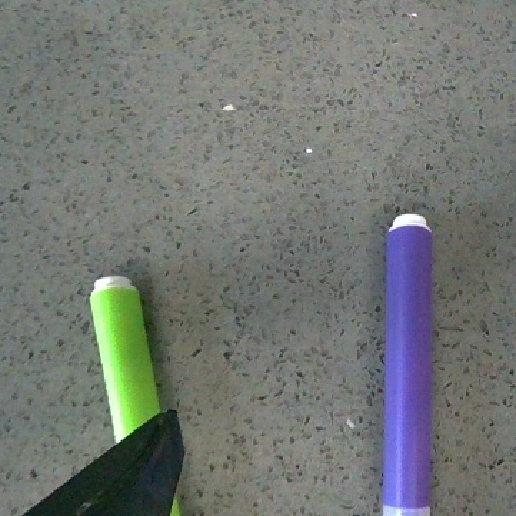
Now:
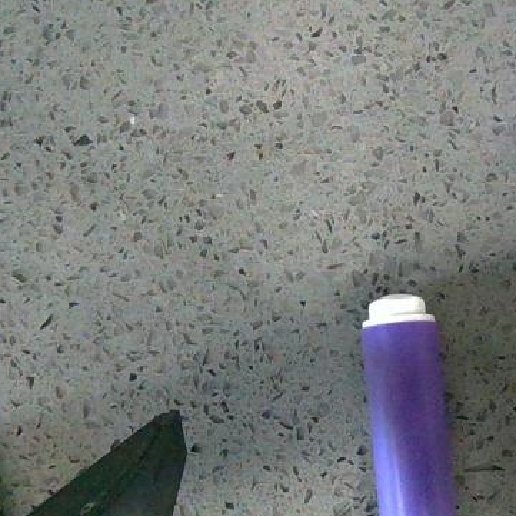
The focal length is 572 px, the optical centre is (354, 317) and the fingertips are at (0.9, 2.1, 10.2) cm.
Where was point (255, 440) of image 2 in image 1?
[313, 295]
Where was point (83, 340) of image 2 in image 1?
[214, 224]
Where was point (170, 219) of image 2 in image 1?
[277, 160]
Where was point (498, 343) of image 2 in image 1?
[467, 256]
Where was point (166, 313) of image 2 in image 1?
[268, 214]
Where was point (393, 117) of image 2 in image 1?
[419, 119]
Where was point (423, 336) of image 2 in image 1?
[424, 238]
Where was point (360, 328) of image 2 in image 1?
[386, 234]
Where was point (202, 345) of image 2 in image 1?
[287, 235]
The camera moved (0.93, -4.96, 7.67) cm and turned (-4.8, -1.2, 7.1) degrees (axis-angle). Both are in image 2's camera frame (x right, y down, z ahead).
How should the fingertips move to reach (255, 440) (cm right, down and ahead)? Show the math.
Same point in image 1: (313, 295)
Lens distortion: small
Without the rotation = (313, 295) rotated by (4.8, 1.2, -7.1) degrees = (319, 251)
Disparity in y = 251 − 440 = -189 px
Pixels from centre = 251 − 317 = -66 px
Depth = (focal length × move down − pixels from centre × move ahead) / disparity = (572 × (-4.96) − (-66) × 7.67) / (-189) = (-2837.12 − (-506.22)) / (-189) = -2330.9 / (-189) = 12.3 cm
Right of the camera = (x − centre x) × depth / focal length = (255 − 354) × 12.3 / 572 = -2.1 cm
Down from the camera = (y − centre y) × depth / focal length = (440 − 317) × 12.3 / 572 = 2.6 cm
From the fingertips = (right, down, depth) − fingertips = (-2.1, 2.6, 12.3) − (0.9, 2.1, 10.2) = (-3.0, 0.5, 2.1) cm
Would closing now pinch that exact spot? no
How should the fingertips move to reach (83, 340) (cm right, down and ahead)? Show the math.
Same point in image 1: (214, 224)
Lens distortion: small
Without the rotation = (214, 224) rotated by (4.8, 1.2, -7.1) degrees = (211, 192)
Disparity in y = 192 − 340 = -148 px
Pixels from centre = 192 − 317 = -125 px
Depth = (focal length × move down − pixels from centre × move ahead) / disparity = (572 × (-4.96) − (-125) × 7.67) / (-148) = (-2837.12 − (-958.75)) / (-148) = -1878.37 / (-148) = 12.7 cm
Right of the camera = (x − centre x) × depth / focal length = (83 − 354) × 12.7 / 572 = -6.0 cm
Down from the camera = (y − centre y) × depth / focal length = (340 − 317) × 12.7 / 572 = 0.5 cm
From the fingertips = (right, down, depth) − fingertips = (-6.0, 0.5, 12.7) − (0.9, 2.1, 10.2) = (-6.9, -1.6, 2.5) cm
Would closing now pinch that exact spot? no
